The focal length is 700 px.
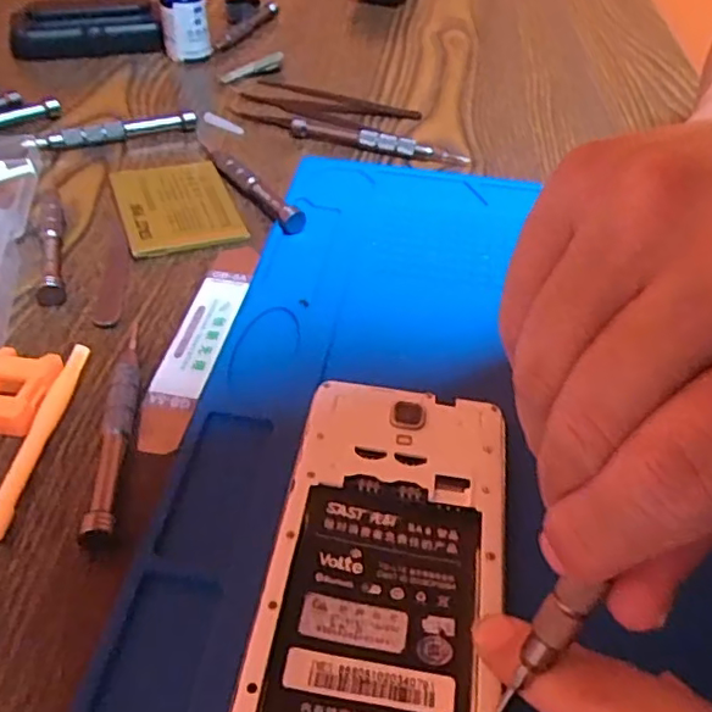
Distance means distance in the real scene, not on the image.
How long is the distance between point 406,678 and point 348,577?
0.108 ft

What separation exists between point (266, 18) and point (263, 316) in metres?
0.347

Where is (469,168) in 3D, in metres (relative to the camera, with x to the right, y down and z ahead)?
(0.065, -0.107, 0.402)

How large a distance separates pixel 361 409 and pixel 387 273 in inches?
3.78

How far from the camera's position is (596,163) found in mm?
153

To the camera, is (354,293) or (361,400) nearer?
(361,400)

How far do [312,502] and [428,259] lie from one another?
0.153 metres

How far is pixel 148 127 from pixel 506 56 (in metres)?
0.277

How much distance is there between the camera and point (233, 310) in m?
0.298

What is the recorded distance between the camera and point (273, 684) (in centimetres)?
18.5

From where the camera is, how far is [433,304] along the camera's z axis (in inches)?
12.22

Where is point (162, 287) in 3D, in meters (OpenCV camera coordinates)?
(-0.085, -0.030, 0.310)

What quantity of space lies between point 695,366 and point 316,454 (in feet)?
0.442

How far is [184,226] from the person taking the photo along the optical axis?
1.121 ft

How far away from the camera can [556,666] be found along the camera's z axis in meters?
0.167

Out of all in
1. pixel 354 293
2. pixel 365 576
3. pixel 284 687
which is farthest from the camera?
pixel 354 293

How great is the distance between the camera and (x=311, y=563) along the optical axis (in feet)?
0.691

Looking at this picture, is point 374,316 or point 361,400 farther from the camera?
point 374,316

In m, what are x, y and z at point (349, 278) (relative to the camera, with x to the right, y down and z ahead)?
(-0.003, -0.036, 0.325)

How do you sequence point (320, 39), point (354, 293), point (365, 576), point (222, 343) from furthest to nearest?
point (320, 39) > point (354, 293) > point (222, 343) > point (365, 576)

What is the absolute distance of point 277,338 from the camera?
0.291 metres

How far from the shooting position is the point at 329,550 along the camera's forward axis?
215mm
